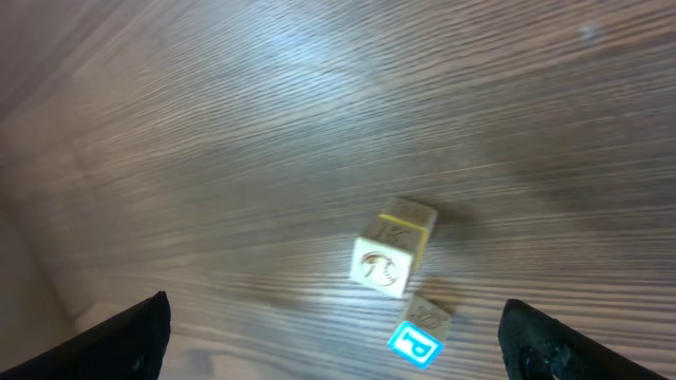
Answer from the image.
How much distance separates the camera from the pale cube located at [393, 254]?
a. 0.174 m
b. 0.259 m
a
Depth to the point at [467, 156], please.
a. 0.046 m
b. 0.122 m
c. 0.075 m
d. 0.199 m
d
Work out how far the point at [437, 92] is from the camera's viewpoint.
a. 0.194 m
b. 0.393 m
a
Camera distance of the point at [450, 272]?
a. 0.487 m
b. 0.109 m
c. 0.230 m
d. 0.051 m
c
